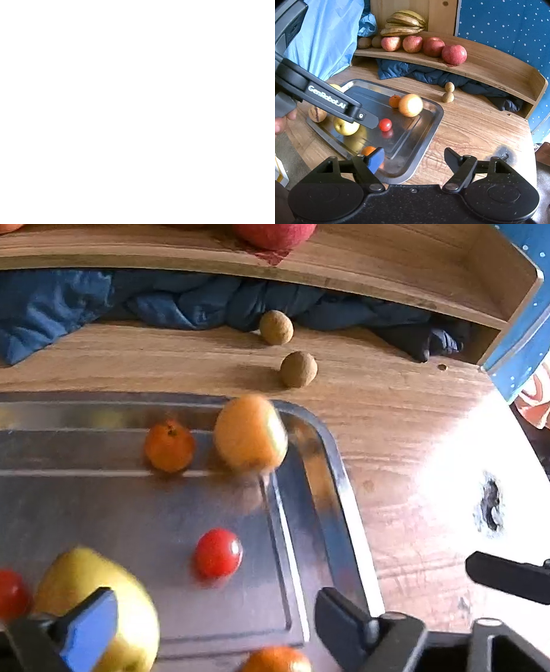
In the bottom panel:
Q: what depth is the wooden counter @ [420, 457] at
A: About 33.3 cm
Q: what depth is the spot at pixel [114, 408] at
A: About 25.6 cm
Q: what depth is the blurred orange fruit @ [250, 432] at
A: About 24.2 cm
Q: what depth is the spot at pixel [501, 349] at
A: About 53.7 cm
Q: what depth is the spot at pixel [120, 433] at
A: About 25.8 cm
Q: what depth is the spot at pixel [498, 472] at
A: About 35.7 cm
